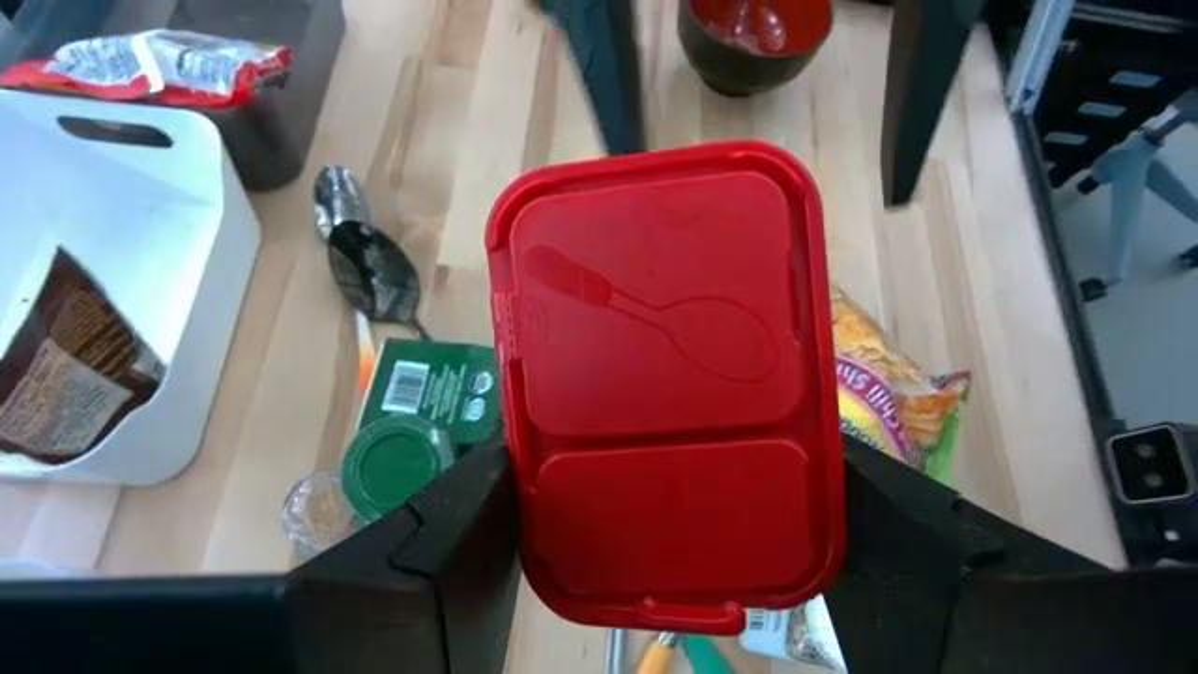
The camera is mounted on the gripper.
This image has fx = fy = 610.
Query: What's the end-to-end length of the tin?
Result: approx. 6.6 cm
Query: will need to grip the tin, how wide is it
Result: approx. 4.7 cm
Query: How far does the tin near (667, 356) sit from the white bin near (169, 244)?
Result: approx. 41.2 cm
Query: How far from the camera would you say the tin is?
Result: approx. 8.3 cm
